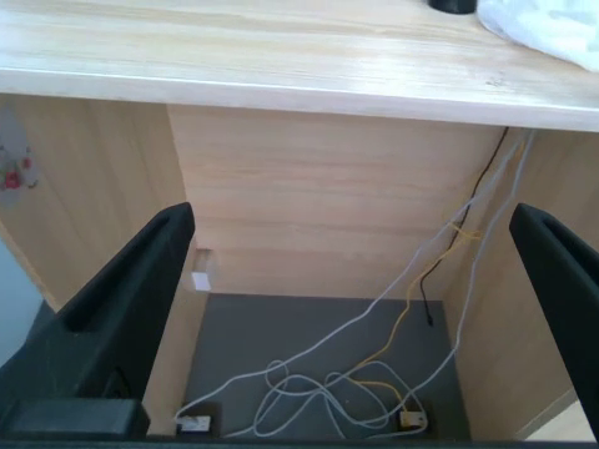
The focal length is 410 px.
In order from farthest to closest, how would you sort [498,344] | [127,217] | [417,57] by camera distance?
[498,344]
[127,217]
[417,57]

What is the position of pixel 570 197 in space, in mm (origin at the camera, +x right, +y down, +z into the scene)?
(474, -47, 696)

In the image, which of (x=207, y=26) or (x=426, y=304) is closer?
(x=207, y=26)

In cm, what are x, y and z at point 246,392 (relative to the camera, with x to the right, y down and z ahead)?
(-13.7, 43.9, 109.0)

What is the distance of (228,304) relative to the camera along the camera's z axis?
4.114 ft

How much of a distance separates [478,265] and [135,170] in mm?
814

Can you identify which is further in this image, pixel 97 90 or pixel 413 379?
pixel 413 379

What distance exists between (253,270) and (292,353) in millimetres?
259

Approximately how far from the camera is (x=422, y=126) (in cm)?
86.1

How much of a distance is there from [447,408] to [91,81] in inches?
43.62

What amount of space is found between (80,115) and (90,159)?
0.193 feet

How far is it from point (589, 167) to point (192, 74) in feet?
2.17

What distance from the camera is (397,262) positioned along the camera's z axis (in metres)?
1.16

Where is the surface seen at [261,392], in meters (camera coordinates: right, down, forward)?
(-0.098, 0.440, 1.089)

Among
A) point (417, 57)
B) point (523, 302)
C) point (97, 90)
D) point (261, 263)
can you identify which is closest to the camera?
point (97, 90)

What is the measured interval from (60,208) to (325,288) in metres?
0.85

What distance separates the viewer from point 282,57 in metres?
0.31

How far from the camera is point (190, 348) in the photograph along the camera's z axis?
111.8 cm

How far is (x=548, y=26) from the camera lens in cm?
33.5

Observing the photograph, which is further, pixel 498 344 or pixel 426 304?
pixel 426 304

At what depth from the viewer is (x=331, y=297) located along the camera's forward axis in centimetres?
127.4

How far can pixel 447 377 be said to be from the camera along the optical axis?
1115 mm

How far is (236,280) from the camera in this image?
1243 millimetres
